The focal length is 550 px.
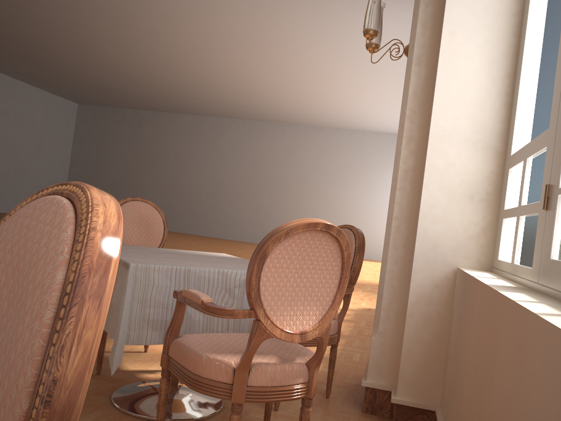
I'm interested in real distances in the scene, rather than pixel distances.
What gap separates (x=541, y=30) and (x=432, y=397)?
5.36ft

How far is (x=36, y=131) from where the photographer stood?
17.5 m

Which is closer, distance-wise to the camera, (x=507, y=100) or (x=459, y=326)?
(x=459, y=326)

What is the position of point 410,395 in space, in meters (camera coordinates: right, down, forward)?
(0.60, 0.86, 2.52)

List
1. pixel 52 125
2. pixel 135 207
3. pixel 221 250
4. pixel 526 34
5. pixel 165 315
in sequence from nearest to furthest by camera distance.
pixel 165 315 < pixel 526 34 < pixel 135 207 < pixel 221 250 < pixel 52 125

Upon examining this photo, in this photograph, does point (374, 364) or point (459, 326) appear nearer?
point (459, 326)

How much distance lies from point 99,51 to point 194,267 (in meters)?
11.0

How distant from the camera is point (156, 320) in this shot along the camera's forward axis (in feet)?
6.88

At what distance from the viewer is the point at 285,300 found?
1.78m

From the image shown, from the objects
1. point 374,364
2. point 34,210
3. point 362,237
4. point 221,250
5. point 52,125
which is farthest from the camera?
point 52,125

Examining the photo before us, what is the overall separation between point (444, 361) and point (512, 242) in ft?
2.26

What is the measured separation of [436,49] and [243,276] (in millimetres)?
1505

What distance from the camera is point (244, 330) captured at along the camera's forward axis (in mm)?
2313

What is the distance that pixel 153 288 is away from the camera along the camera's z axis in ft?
6.84

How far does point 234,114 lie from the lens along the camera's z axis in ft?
56.8

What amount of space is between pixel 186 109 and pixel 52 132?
15.3 ft

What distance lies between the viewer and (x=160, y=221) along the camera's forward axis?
339 centimetres

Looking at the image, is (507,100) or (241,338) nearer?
(241,338)

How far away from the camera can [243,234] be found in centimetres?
1790

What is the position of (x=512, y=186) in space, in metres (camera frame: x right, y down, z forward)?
(0.97, -0.10, 2.28)

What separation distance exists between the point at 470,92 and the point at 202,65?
10.1 meters

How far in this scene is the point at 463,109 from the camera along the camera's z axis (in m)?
2.52

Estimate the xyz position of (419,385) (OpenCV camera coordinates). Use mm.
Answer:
(641, 808, 2512)
